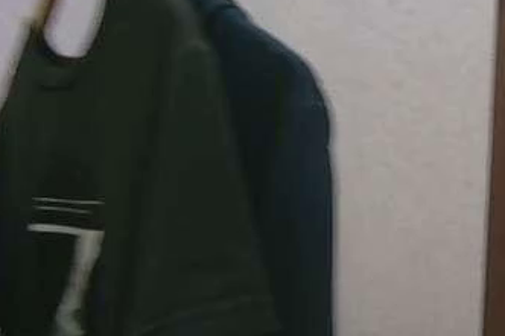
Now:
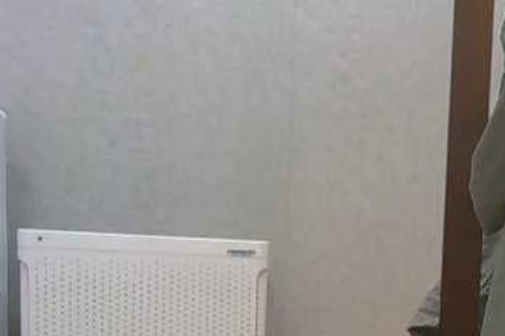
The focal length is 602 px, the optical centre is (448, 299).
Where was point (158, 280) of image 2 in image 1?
out of view
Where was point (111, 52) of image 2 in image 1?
out of view
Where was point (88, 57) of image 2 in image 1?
out of view
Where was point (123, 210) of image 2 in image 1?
out of view
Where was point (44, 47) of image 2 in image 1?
out of view
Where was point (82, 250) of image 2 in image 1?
out of view
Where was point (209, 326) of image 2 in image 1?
out of view
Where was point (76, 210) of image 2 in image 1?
out of view
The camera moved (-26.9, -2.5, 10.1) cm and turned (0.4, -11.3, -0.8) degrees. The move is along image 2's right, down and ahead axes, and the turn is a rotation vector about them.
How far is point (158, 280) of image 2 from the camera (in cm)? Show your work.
Same point in image 1: out of view, so can't triangulate
Estimated depth ≈ 149.8 cm
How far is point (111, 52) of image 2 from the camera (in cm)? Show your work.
Same point in image 1: out of view, so can't triangulate
Estimated depth ≈ 172.7 cm
